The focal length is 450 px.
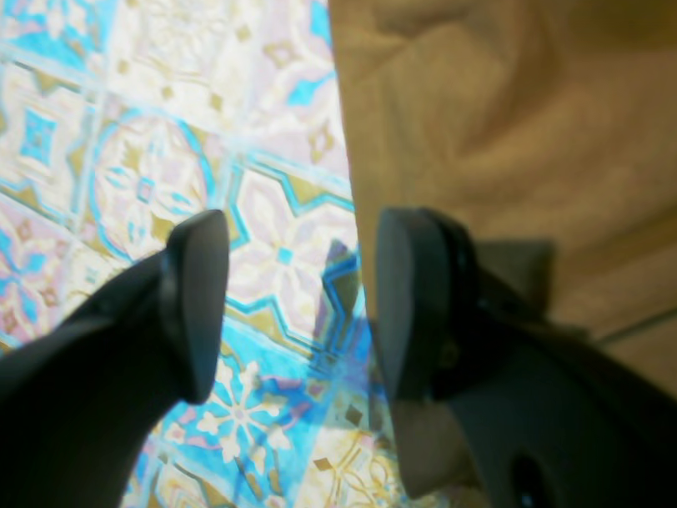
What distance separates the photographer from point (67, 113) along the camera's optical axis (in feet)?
0.858

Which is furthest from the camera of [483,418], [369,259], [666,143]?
[369,259]

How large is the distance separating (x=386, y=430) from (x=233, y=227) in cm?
12.6

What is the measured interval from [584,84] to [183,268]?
0.157 metres

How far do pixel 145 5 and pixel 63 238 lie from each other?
14.4 centimetres

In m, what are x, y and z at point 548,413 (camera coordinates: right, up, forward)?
(0.031, -0.024, 0.068)

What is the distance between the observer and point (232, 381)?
24.2 centimetres

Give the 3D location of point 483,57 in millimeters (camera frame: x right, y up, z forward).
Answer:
(53, 73, 171)

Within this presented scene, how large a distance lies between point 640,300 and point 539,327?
0.129m

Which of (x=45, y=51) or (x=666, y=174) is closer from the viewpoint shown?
(x=666, y=174)

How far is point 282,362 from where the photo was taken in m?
0.231

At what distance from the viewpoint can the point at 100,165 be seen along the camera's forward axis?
0.844ft

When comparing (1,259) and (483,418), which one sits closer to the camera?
(483,418)

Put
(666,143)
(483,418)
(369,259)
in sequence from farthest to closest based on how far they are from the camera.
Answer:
(369,259), (666,143), (483,418)

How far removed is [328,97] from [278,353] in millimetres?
128

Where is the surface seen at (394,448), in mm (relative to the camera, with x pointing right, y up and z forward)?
(26, -93, 214)

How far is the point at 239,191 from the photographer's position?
22.9 centimetres

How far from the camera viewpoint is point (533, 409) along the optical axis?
0.071m

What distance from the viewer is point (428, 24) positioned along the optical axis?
18.2cm

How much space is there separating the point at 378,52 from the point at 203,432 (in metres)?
0.217

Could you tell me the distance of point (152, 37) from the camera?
0.237 meters

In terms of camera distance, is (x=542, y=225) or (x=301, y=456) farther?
(x=301, y=456)

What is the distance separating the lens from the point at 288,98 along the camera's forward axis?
0.709 feet
